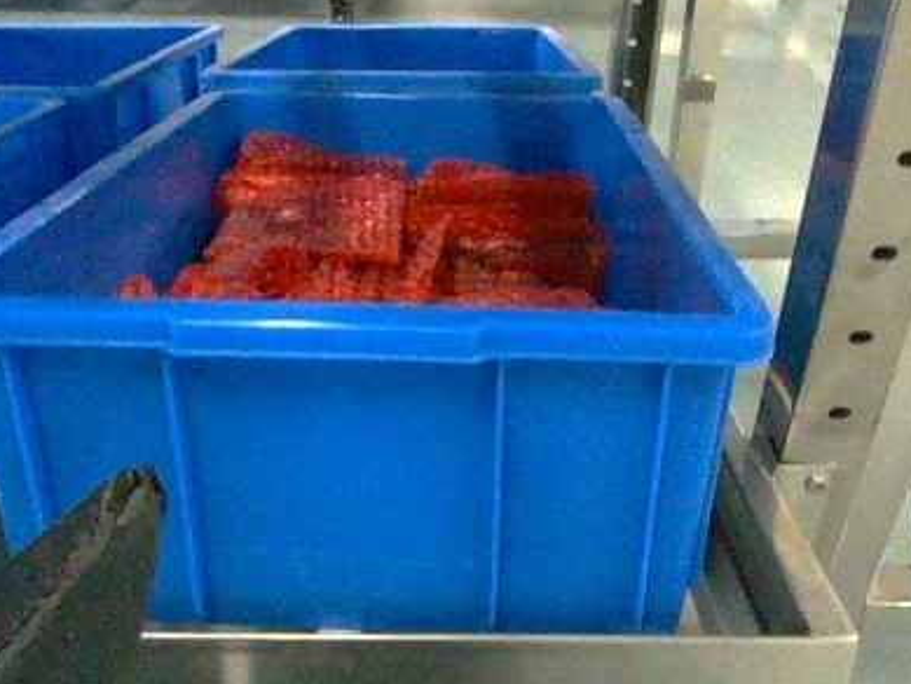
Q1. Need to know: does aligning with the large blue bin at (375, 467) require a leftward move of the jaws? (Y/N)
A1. Y

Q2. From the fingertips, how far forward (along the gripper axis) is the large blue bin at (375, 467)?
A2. 22.6 centimetres

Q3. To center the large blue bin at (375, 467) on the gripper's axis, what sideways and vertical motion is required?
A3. 4.5 centimetres left and 18.8 centimetres down

